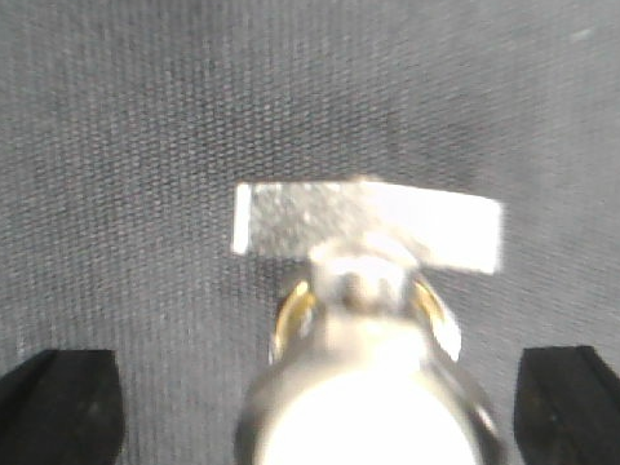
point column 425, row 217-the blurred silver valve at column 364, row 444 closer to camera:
the blurred silver valve at column 364, row 444
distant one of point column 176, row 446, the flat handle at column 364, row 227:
point column 176, row 446
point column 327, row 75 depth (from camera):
0.15m
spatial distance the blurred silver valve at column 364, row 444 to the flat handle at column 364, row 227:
0.04m
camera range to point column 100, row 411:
0.10m
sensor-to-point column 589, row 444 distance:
0.09m
